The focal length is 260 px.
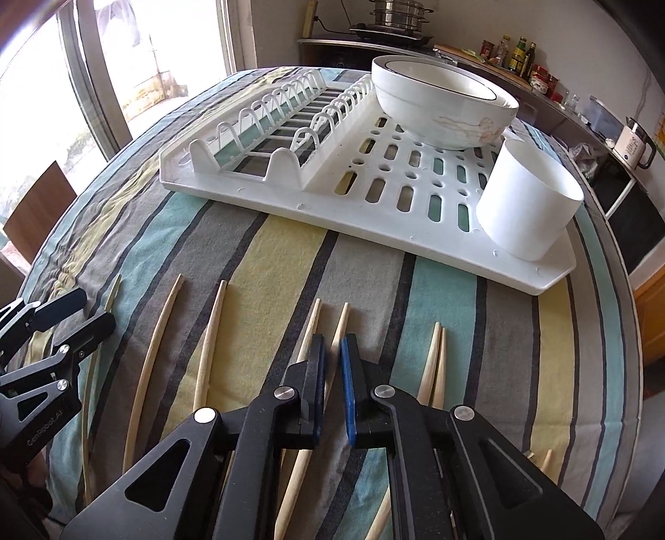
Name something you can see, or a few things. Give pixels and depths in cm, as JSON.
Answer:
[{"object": "white utensil cup", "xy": [524, 208], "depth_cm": 11.7}, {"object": "white dish rack", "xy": [258, 200], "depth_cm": 16.3}, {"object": "chopstick", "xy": [342, 322], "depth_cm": 13.2}, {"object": "white bowl", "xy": [441, 108], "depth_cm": 15.8}]

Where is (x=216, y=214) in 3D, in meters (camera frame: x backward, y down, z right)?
(-0.174, -0.048, -0.085)

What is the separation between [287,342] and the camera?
12.9 centimetres

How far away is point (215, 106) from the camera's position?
0.30m

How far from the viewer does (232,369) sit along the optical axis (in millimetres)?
120

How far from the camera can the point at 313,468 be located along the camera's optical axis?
96 mm

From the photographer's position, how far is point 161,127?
0.918 feet

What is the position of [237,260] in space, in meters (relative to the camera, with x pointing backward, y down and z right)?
(-0.153, -0.012, -0.058)

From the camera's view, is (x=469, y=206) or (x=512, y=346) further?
(x=469, y=206)

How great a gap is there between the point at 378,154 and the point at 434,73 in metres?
0.15

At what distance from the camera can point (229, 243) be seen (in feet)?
0.53

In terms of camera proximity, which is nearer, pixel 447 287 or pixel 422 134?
pixel 447 287

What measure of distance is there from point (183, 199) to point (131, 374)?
0.14 m

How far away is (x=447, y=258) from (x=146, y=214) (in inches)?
9.43

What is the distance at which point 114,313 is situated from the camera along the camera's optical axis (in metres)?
0.13

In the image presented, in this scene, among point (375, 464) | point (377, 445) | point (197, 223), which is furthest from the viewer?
point (197, 223)

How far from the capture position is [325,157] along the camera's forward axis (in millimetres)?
192

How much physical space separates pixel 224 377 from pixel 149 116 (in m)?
3.52
